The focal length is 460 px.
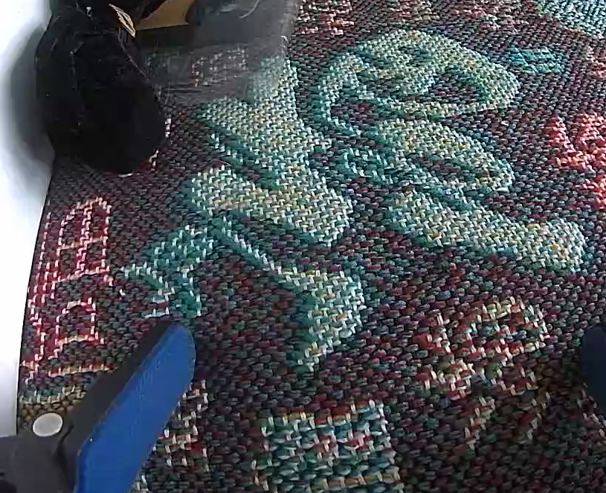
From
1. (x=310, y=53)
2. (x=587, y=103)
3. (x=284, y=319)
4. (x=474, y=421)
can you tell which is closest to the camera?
(x=474, y=421)

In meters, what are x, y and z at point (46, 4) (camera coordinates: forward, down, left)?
(0.155, -0.097, 0.116)

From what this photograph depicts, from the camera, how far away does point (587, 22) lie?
0.17 metres

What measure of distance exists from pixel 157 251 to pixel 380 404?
80mm

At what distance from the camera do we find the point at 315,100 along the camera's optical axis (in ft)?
0.53

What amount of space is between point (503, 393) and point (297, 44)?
15.5cm

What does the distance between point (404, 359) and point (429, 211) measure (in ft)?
0.15

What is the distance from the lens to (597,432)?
0.09 m

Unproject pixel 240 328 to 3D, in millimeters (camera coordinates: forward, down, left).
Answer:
(122, 22, 17)

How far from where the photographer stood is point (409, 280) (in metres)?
0.12

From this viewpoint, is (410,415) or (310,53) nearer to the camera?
(410,415)

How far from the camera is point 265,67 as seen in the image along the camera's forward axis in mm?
175

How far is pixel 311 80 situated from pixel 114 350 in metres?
0.12

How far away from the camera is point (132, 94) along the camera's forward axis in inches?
5.58

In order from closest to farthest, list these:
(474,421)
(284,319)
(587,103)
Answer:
(474,421) → (284,319) → (587,103)

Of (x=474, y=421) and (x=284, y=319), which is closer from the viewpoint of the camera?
(x=474, y=421)

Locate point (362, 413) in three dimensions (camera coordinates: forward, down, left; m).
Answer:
(0.105, 0.040, -0.013)

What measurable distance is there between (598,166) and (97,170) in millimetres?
179

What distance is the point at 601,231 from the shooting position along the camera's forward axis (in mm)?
118

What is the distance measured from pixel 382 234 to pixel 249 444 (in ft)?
0.22

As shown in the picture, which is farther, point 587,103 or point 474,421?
point 587,103

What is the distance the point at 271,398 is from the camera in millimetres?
111

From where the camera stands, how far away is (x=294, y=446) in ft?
0.34
